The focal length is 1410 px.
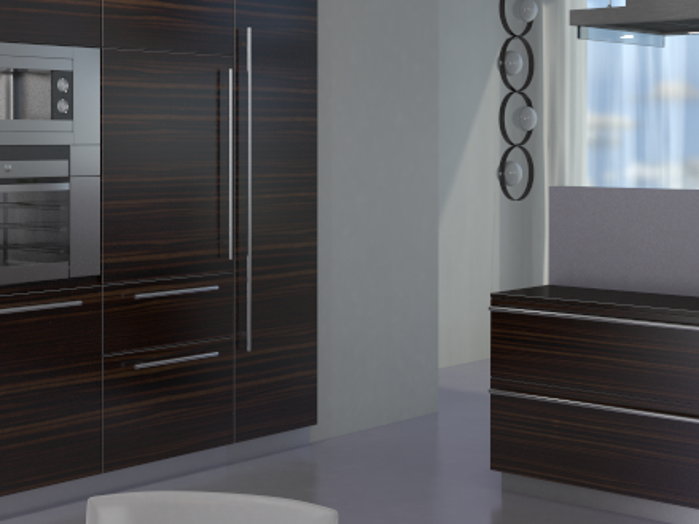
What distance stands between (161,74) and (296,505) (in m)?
3.62

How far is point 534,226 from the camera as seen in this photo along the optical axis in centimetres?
999

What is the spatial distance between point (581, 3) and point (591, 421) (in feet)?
14.7

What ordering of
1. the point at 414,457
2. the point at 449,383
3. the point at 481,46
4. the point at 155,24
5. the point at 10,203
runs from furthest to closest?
the point at 481,46 > the point at 449,383 > the point at 414,457 > the point at 155,24 > the point at 10,203

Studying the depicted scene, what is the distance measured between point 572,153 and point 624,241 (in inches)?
142

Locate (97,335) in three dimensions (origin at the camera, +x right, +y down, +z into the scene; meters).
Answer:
(-1.06, 0.31, 5.93)

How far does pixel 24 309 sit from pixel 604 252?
2533 millimetres

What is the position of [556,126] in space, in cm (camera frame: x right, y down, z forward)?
(143, -94, 981)

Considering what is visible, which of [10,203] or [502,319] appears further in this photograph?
[502,319]

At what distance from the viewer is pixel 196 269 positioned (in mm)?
6358

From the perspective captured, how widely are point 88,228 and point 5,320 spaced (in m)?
0.55

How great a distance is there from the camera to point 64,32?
5681 mm

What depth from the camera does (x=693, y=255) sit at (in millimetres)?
6053

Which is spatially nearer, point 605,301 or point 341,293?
point 605,301

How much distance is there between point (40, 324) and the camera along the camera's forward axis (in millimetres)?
5691

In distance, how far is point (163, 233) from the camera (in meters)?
6.18

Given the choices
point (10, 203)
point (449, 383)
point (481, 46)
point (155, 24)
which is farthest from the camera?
point (481, 46)

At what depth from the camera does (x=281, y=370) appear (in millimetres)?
6843

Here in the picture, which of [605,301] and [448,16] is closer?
[605,301]

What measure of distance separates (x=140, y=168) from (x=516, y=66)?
10.9ft

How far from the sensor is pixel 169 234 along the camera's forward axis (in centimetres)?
621

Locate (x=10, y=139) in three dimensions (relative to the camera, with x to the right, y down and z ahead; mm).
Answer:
(-1343, -484, 5509)

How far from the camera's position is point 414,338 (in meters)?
7.77
